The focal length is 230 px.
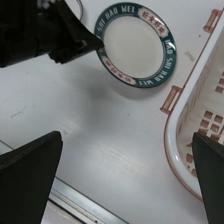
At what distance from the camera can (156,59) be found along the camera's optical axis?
51.1 cm

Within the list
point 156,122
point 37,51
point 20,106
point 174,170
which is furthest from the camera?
point 20,106

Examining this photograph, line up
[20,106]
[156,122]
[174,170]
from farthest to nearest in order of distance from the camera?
[20,106]
[156,122]
[174,170]

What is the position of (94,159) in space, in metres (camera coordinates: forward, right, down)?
(0.467, -0.035, 0.096)

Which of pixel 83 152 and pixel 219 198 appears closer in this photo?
pixel 219 198

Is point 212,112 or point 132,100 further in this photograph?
point 132,100

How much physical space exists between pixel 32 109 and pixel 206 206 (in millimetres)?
477

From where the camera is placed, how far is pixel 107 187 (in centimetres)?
44.2

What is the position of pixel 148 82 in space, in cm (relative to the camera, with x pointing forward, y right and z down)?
(48.7, 7.9, -6.4)

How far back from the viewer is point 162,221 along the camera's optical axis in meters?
0.40

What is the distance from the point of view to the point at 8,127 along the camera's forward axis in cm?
52.5

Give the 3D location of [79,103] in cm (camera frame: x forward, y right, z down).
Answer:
(51.9, -7.1, -1.8)

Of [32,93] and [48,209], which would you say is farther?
[32,93]

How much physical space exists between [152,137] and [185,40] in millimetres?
260

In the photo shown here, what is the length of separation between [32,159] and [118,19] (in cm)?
44.5

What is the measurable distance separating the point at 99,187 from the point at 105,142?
8.9 centimetres

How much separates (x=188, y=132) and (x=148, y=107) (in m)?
0.10

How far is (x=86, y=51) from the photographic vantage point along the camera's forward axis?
1.313 ft

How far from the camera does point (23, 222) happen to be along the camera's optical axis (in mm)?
106

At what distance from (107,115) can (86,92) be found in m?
0.07

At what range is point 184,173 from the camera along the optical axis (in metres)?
0.28

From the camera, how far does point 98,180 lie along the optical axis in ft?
1.48

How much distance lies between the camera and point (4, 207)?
0.299 ft
